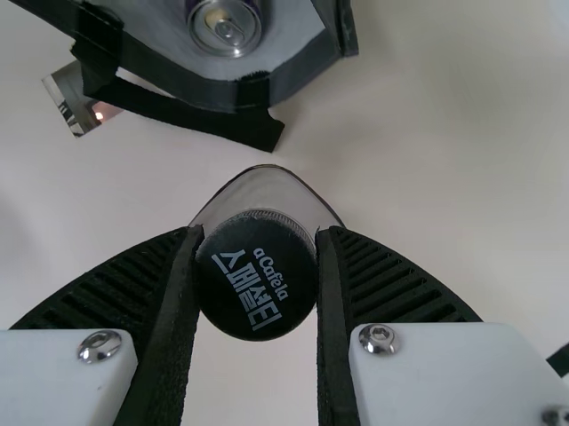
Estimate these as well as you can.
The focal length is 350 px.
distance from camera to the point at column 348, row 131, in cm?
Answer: It's 31.5 centimeters away.
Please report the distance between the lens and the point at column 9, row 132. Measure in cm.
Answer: About 31.8 centimeters from the camera.
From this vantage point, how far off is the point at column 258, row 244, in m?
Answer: 0.101 meters from the camera.
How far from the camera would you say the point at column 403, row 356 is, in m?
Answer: Around 0.060 meters.
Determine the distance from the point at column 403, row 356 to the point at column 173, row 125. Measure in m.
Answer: Best guess: 0.303 meters.
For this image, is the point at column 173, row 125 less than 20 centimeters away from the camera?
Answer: No.
